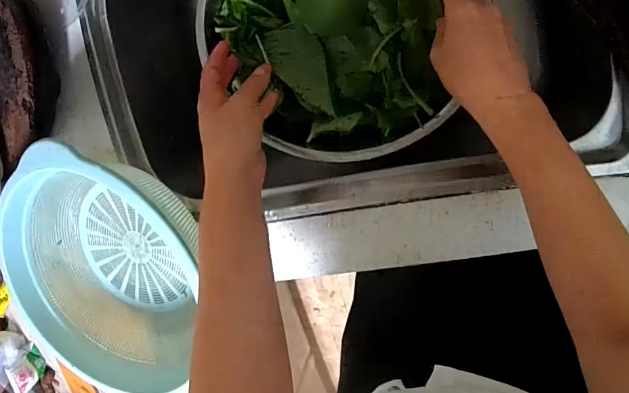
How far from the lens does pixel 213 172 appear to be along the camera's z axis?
31.5cm

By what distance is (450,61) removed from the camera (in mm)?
287

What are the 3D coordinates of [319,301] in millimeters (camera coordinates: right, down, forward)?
(13, 360, 1397)

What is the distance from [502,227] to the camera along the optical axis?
398 mm

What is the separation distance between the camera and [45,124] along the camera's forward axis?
1.498 ft

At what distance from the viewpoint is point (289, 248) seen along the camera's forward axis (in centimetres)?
45.8

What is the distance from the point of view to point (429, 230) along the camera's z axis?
41.7 centimetres

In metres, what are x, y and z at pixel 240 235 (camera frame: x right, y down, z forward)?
(-0.056, 0.029, 0.311)

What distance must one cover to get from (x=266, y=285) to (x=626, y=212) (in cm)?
37.7

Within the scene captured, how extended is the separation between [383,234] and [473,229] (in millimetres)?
94

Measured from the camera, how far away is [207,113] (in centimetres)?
33.2

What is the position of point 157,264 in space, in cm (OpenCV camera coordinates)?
(-20.2, 8.2, 50.1)

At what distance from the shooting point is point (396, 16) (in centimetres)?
36.6

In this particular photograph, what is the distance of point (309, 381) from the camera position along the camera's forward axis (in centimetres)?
128.6
